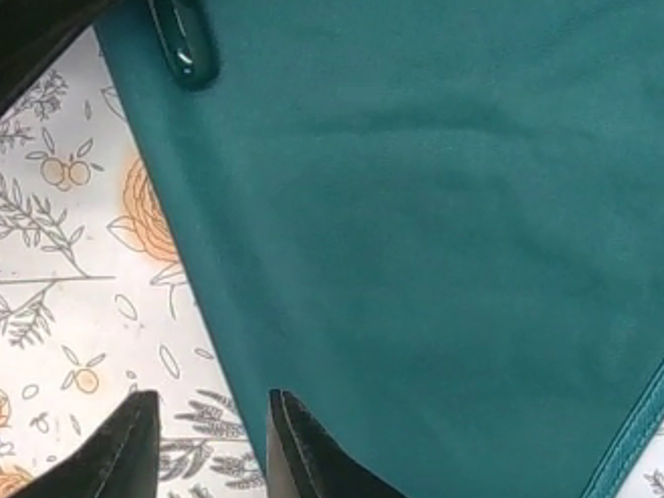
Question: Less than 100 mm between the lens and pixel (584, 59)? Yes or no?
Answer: no

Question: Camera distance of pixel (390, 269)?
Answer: 252 mm

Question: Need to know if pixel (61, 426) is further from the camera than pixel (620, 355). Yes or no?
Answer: yes

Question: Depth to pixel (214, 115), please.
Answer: 253 mm

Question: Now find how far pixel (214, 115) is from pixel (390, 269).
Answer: 74 mm

